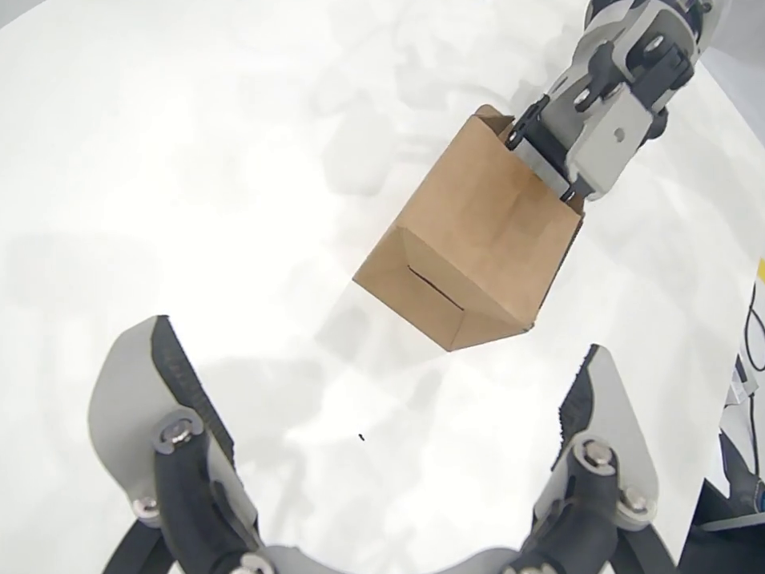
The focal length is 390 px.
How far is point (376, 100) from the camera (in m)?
0.267
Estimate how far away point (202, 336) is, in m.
0.201
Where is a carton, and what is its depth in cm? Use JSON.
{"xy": [463, 252], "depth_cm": 17.7}
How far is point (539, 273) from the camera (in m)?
0.188
